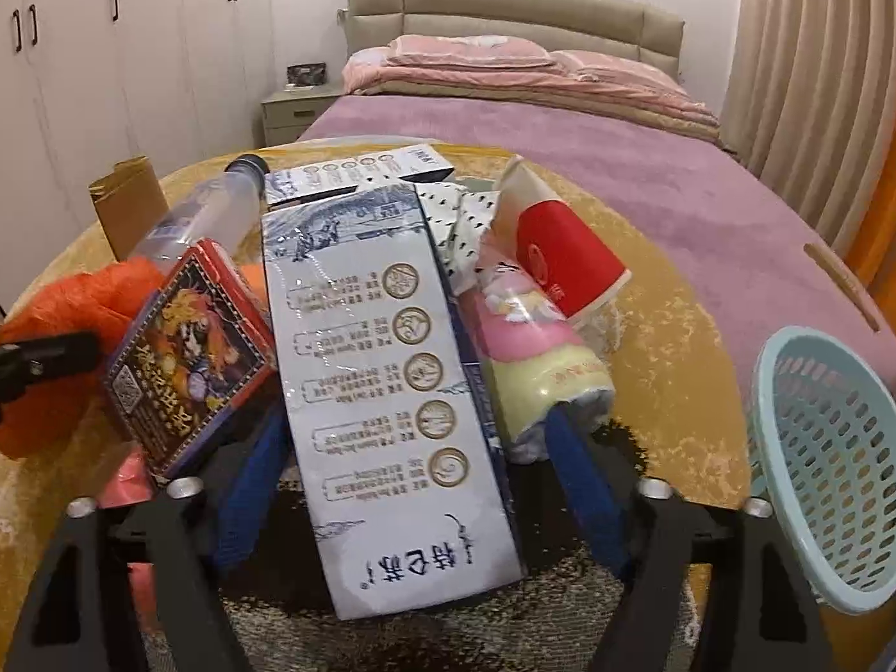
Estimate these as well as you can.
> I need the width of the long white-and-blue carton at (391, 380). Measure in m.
It measures about 0.056 metres.
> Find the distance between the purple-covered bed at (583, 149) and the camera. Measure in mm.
Estimated at 979 millimetres.
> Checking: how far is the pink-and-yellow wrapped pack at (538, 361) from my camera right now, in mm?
It's roughly 128 millimetres from the lens.
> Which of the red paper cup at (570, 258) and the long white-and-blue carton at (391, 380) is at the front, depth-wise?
The long white-and-blue carton, I think.
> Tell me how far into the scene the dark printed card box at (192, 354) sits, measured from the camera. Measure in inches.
I'd say 5.0 inches.
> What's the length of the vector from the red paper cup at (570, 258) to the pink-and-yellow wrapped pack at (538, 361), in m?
My estimate is 0.055 metres.
